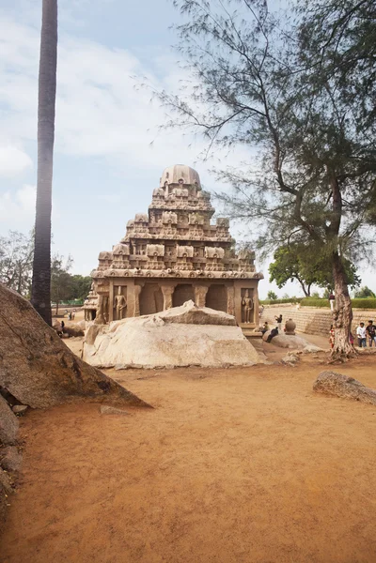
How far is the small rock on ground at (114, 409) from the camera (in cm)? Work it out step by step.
Edges: (99, 411), (127, 411)
Actual size ≈ 32.4 cm
Size in pixels = 127 - 99 = 28 px
Focal length ≈ 330 px
Depth = focal length × actual size / size in pixels = 330 × 32.4 / 28 = 381.9 cm
